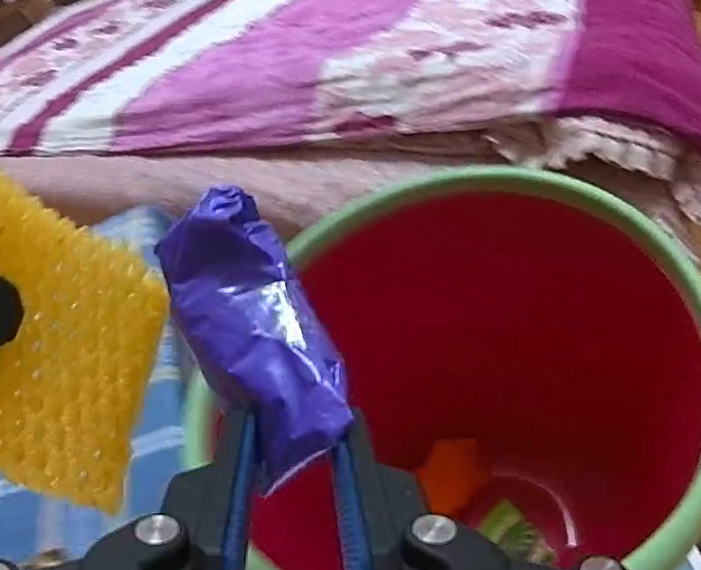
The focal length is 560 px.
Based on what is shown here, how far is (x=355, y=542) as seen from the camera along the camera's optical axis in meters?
0.085

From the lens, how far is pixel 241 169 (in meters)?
0.687

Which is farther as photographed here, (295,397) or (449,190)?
(449,190)

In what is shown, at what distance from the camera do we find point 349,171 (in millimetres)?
610

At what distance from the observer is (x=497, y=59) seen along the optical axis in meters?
0.532

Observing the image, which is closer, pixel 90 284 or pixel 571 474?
pixel 90 284

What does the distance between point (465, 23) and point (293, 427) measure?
77.1cm

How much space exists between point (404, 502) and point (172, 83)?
2.949 ft

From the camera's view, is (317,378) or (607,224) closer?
(317,378)

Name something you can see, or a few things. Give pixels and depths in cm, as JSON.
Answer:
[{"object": "crumpled purple plastic wrapper", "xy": [261, 327], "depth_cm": 12.4}]

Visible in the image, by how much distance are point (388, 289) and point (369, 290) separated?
0.012 meters

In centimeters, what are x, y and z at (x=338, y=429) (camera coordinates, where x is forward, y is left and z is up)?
(10.9, 0.2, -2.9)

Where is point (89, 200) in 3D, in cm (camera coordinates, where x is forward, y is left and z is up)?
(83.0, 42.5, 14.0)

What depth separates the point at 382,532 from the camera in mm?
82

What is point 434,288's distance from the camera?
336 millimetres

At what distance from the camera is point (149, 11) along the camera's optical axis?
5.571 feet

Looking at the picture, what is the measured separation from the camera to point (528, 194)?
287mm

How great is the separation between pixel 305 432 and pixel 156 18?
188.4 cm
